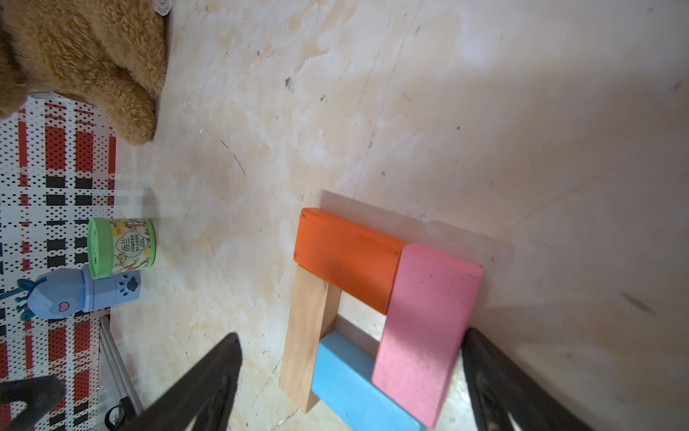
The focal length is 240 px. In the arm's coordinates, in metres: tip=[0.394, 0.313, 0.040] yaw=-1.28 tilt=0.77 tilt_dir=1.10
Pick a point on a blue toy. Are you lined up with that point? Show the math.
Blue toy: at (85, 295)
Where the gripper would land if lowered vertically: (383, 323)
Gap right in the picture ≈ -0.400 m
Gap up in the picture ≈ -0.045 m, ignoring height (the point only appears above the landing spot because of the viewpoint)
Picture right, in the arm's axes = (cos(yaw), sin(yaw)) = (cos(-1.28), sin(-1.28)) = (0.287, -0.958)
Picture up, in the arm's axes = (-sin(yaw), cos(yaw)) = (0.958, 0.287)
Move = gap right * picture right + gap up * picture up = -0.400 * (0.287, -0.958) + (-0.045) * (0.958, 0.287) = (-0.158, 0.370) m
Target = tip + move = (0.394, 0.313) + (-0.158, 0.370) = (0.236, 0.683) m
Length of the move = sqrt((-0.158)^2 + 0.370^2) = 0.402 m
Lined up (within 0.02 m)? 0.402 >= 0.02, so no
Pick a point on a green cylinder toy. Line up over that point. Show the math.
Green cylinder toy: at (121, 248)
Where the gripper would land if lowered vertically: (383, 323)
Gap right in the picture ≈ -0.322 m
Gap up in the picture ≈ 0.015 m
Picture right, in the arm's axes = (cos(yaw), sin(yaw)) = (cos(-1.28), sin(-1.28)) = (0.287, -0.958)
Picture up, in the arm's axes = (-sin(yaw), cos(yaw)) = (0.958, 0.287)
Move = gap right * picture right + gap up * picture up = -0.322 * (0.287, -0.958) + 0.015 * (0.958, 0.287) = (-0.078, 0.313) m
Target = tip + move = (0.394, 0.313) + (-0.078, 0.313) = (0.316, 0.626) m
Length of the move = sqrt((-0.078)^2 + 0.313^2) = 0.323 m
Already lined up (within 0.02 m)? 0.323 >= 0.02, so no
